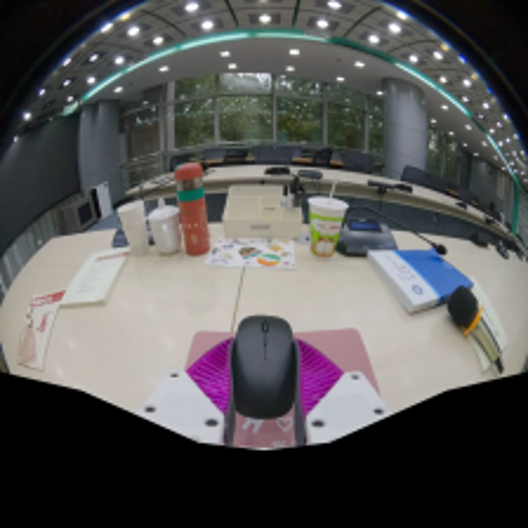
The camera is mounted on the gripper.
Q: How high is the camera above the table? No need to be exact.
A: around 26cm
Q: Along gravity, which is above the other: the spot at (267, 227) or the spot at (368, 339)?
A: the spot at (267, 227)
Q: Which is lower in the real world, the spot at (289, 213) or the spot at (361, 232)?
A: the spot at (361, 232)
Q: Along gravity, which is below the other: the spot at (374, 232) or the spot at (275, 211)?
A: the spot at (374, 232)
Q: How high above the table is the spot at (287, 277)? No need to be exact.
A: around 0cm
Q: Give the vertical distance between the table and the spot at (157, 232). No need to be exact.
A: around 7cm
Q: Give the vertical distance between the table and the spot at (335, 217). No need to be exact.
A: around 11cm
